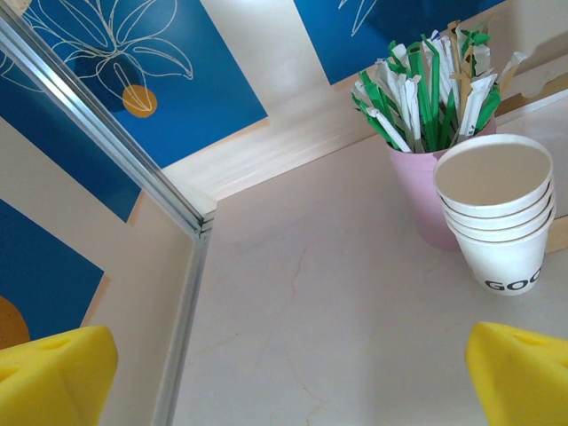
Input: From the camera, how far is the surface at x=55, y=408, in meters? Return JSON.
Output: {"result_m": 0.072}
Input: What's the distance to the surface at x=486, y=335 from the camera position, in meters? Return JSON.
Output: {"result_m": 0.085}
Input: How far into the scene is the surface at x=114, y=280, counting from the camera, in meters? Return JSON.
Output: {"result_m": 0.549}
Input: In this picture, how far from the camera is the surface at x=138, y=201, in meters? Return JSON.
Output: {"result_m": 0.669}
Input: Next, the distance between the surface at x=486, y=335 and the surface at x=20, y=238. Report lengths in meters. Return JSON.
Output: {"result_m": 0.524}
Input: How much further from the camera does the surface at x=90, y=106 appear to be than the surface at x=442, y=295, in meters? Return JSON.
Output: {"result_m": 0.200}
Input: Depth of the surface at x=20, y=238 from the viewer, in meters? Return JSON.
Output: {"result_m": 0.440}
